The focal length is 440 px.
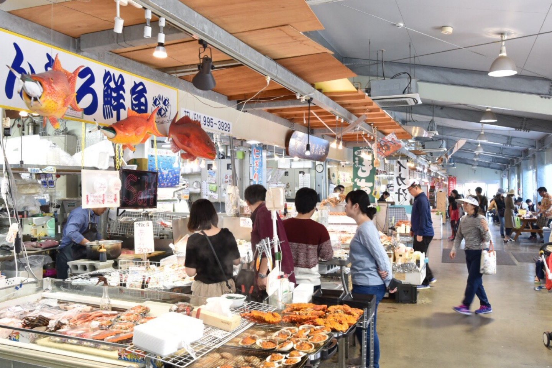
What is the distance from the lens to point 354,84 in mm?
7531

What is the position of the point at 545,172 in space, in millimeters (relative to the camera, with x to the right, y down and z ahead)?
(13057, -548, 21266)

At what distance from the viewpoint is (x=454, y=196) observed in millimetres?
17938

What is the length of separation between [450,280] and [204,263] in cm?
730

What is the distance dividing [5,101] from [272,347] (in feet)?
8.20

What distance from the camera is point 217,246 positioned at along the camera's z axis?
4145mm

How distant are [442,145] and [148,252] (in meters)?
17.1

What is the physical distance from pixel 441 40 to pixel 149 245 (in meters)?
7.21

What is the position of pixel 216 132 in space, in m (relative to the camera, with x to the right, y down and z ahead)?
(-0.79, -0.69, 5.81)

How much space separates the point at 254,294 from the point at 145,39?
2410 mm

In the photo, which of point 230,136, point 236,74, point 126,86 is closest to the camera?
point 126,86

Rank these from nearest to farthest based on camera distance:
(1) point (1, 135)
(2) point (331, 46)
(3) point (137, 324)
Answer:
(3) point (137, 324) → (1) point (1, 135) → (2) point (331, 46)

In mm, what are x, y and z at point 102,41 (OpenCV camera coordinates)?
(-1433, -1173, 3629)

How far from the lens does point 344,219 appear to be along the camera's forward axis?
9367 millimetres

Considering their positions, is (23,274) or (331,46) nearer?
(23,274)

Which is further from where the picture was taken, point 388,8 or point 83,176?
point 388,8

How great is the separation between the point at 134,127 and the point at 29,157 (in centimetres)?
363

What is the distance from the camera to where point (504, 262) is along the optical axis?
39.2 feet

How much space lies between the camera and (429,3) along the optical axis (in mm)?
7191

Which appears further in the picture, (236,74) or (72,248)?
(72,248)

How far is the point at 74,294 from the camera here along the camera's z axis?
138 inches

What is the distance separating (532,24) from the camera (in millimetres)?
7730

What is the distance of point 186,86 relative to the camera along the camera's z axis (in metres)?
5.34
